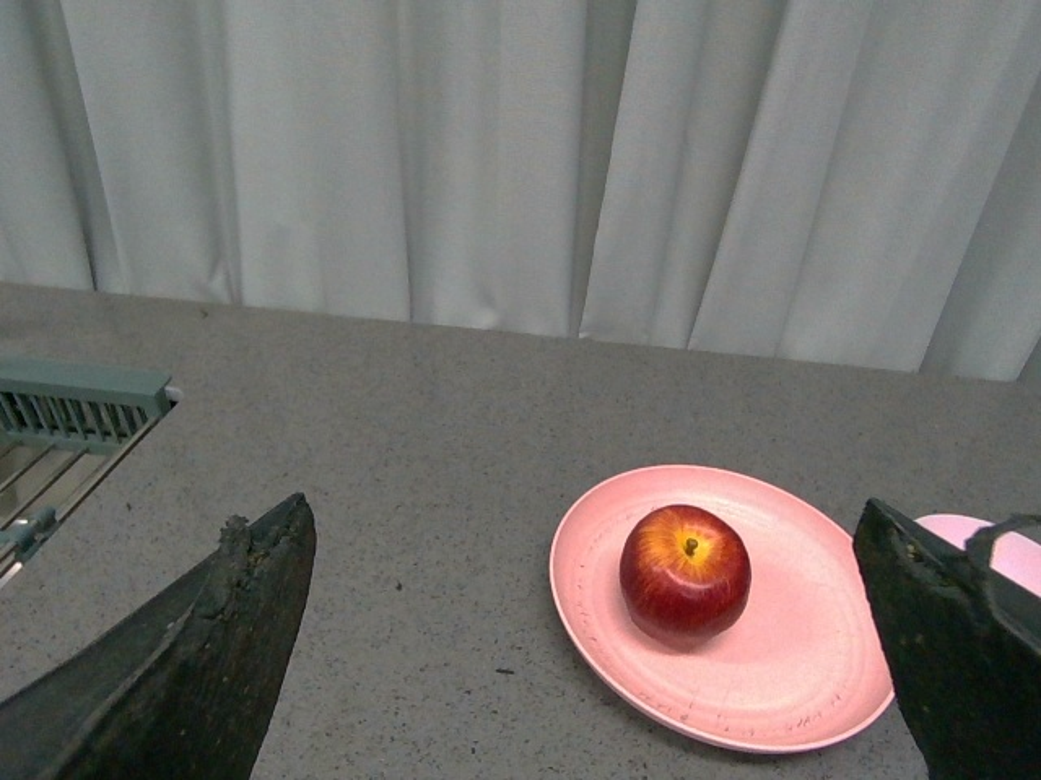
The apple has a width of 7.7 cm.
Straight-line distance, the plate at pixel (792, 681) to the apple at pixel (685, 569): 10.1 cm.
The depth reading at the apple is 37.9 cm.
